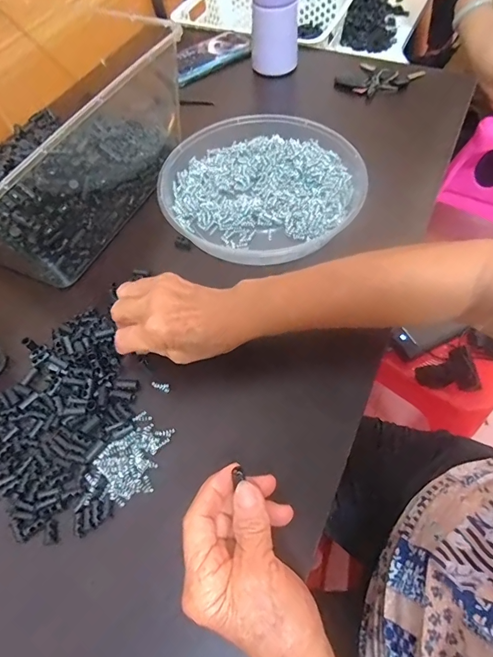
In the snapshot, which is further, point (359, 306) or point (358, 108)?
point (358, 108)

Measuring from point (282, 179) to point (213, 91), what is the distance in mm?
288

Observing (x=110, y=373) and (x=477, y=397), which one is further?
(x=477, y=397)

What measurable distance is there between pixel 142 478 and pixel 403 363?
493 mm

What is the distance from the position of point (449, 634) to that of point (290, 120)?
54.9cm

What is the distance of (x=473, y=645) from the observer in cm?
26.9

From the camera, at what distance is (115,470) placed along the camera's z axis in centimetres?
31.7

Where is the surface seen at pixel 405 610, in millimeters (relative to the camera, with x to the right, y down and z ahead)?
(129, 230, 315)

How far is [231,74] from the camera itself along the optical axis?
2.094ft

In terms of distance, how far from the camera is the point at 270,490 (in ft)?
0.894

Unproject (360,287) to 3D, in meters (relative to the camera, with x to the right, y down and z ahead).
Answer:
(0.092, -0.033, 0.312)

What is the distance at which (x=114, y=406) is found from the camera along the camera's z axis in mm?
344

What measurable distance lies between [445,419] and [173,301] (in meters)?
0.551

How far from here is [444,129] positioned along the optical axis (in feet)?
1.978

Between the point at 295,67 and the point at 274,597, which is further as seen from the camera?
the point at 295,67

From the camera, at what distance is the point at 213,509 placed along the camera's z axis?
0.254 metres

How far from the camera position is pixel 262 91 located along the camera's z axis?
2.143ft

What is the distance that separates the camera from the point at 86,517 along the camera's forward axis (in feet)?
0.980

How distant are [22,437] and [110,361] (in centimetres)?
9.5

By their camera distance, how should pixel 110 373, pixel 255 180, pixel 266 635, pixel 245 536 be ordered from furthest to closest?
pixel 255 180
pixel 110 373
pixel 245 536
pixel 266 635

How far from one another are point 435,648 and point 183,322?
11.96 inches

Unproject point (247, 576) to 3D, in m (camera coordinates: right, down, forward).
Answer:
(0.001, 0.140, 0.219)

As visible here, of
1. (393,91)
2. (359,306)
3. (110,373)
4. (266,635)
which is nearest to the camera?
(266,635)
